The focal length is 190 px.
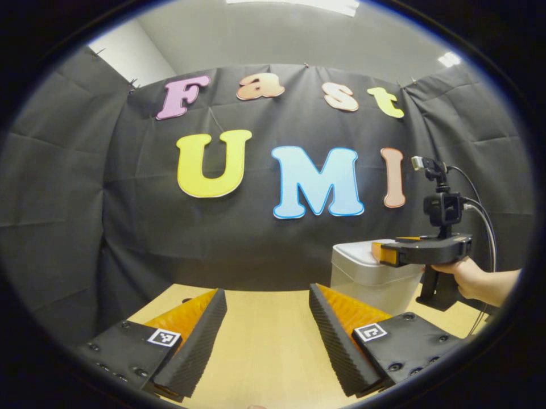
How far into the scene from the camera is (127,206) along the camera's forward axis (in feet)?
2.437

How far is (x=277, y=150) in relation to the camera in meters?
0.770

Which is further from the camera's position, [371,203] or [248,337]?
[371,203]

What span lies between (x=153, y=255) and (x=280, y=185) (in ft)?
2.387

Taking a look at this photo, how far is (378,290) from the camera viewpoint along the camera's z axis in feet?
0.989

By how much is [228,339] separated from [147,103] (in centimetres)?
145.0

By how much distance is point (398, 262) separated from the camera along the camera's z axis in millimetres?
240

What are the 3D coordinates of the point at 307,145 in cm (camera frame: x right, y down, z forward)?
(16.1, -30.4, 77.8)

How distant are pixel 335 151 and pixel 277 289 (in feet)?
2.488

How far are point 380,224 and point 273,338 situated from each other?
71.0 centimetres

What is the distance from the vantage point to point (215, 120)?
0.783 metres

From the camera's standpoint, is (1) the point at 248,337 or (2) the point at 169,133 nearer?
(1) the point at 248,337

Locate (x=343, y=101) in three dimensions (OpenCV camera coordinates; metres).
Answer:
(0.400, -0.650, 0.803)

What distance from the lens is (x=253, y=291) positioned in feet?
2.414

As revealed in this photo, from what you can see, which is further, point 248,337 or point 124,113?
point 124,113

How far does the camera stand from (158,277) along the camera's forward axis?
72.8cm

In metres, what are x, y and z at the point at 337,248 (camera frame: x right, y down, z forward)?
(0.187, 0.142, 0.487)

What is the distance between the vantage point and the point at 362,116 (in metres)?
0.798

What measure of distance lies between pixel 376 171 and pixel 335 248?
21.33 inches

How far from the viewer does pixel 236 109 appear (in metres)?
0.788

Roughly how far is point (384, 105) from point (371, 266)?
1.094 meters
